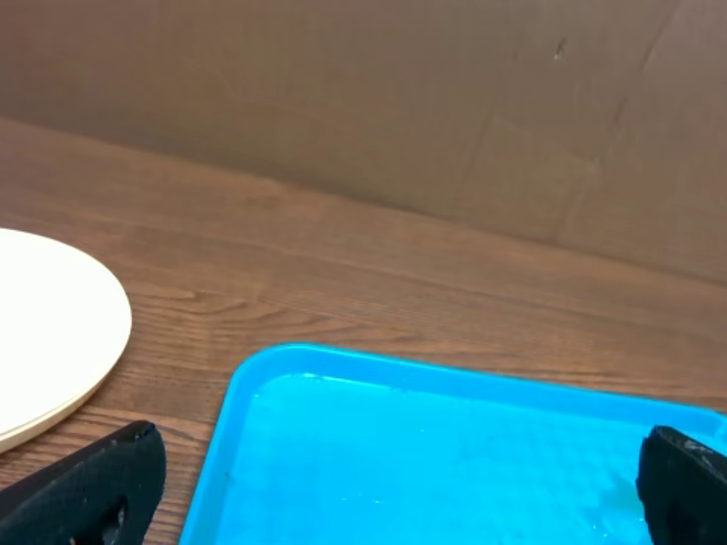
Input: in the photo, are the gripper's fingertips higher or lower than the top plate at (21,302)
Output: lower
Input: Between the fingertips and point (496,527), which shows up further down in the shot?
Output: point (496,527)
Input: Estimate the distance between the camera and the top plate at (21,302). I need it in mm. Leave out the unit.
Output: 314
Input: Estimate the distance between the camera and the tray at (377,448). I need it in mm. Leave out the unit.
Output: 295
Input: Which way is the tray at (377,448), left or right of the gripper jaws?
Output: left
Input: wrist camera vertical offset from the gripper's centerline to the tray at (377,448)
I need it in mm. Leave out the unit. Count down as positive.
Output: 152
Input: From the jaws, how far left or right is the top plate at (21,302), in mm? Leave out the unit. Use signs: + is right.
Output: -245
